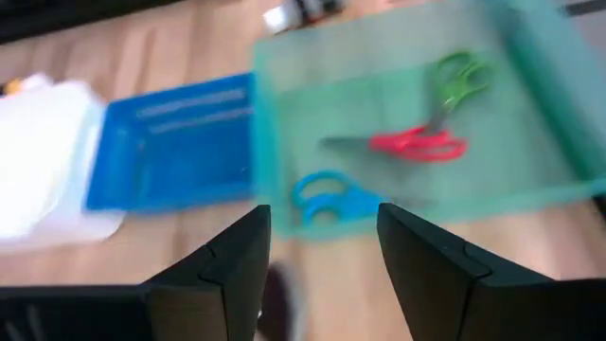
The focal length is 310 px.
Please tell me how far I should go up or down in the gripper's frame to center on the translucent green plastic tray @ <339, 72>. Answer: I'd say 3.5 centimeters up.
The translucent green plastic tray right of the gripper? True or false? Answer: true
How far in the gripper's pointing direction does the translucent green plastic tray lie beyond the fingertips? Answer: 25.4 centimeters more.
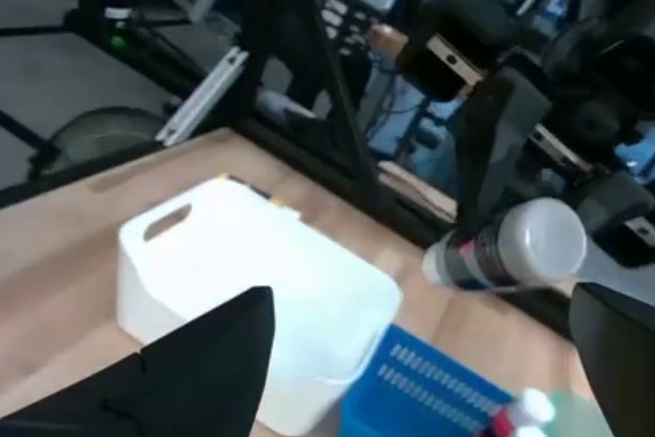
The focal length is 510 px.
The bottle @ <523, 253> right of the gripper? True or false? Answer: true
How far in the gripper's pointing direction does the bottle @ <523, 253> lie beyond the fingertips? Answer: 8.6 centimeters more.
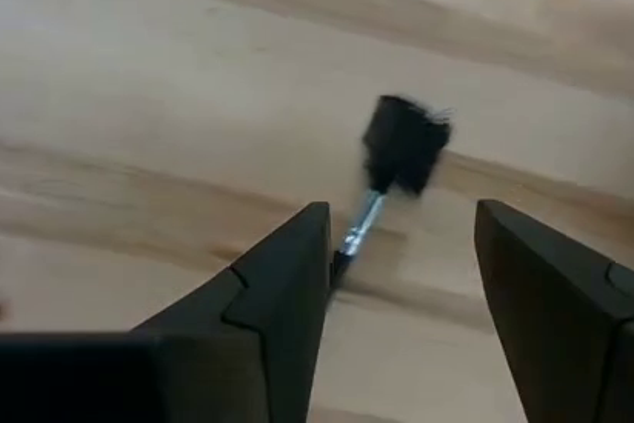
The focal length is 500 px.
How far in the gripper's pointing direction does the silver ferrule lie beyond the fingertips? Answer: 4.6 centimeters more.
